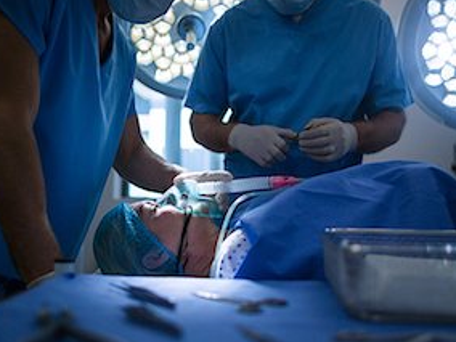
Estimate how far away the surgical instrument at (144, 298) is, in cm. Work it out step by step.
Endpoints: (112, 284), (176, 305)
Real span ≈ 7.3 cm
Span in pixels = √((176 − 112)² + (305 − 284)²) = 67 px
Focal length ≈ 520 px
Distance from the camera = focal length × real span ÷ span in pixels = 520 × 7.3 ÷ 67 = 56.7 cm
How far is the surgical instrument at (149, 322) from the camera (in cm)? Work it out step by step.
Endpoints: (122, 308), (182, 330)
Real span ≈ 5.7 cm
Span in pixels = √((182 − 122)² + (330 − 308)²) = 64 px
Distance from the camera = focal length × real span ÷ span in pixels = 520 × 5.7 ÷ 64 = 46.3 cm
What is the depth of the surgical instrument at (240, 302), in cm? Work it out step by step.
Endpoints: (194, 296), (288, 304)
Real span ≈ 10.2 cm
Span in pixels = √((288 − 194)² + (304 − 296)²) = 94 px
Distance from the camera = focal length × real span ÷ span in pixels = 520 × 10.2 ÷ 94 = 56.4 cm
